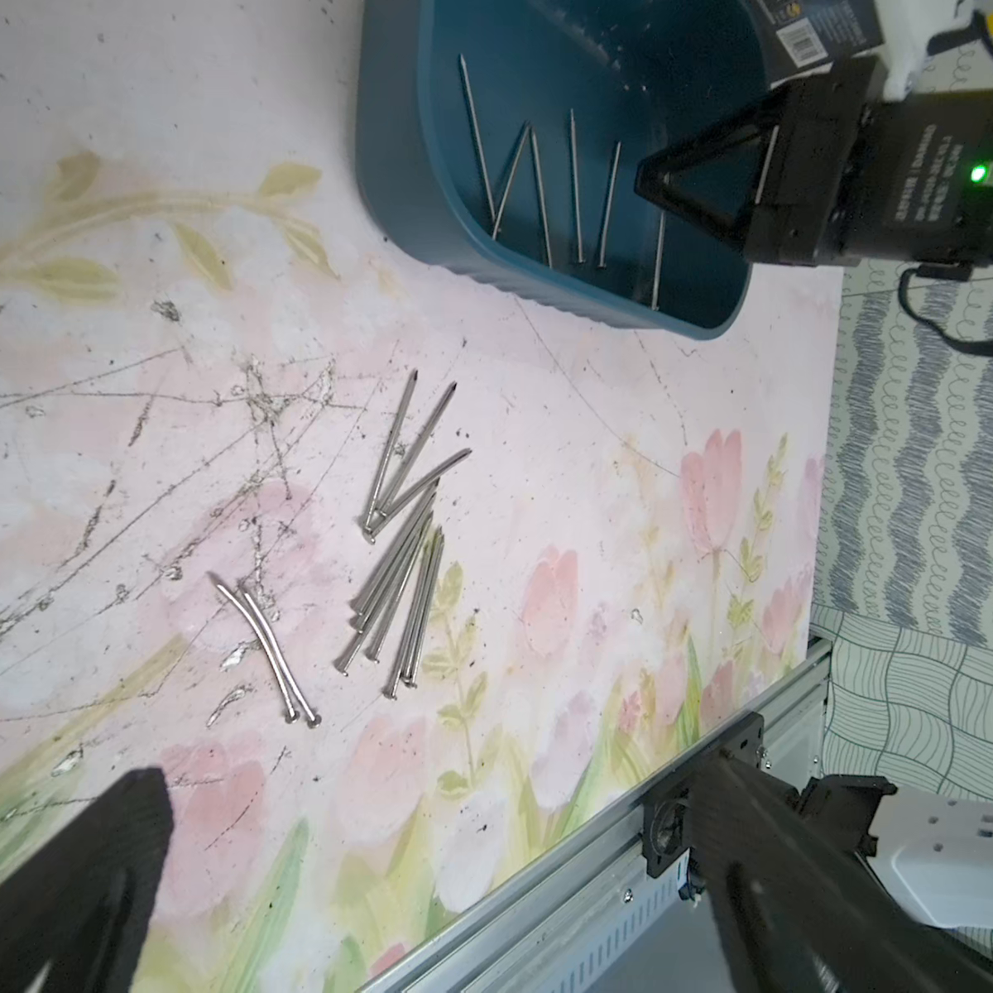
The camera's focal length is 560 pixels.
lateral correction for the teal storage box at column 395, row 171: left
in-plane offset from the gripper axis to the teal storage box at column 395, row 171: 1.3 cm left, then 9.1 cm up
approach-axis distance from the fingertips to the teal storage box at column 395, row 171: 16.9 cm
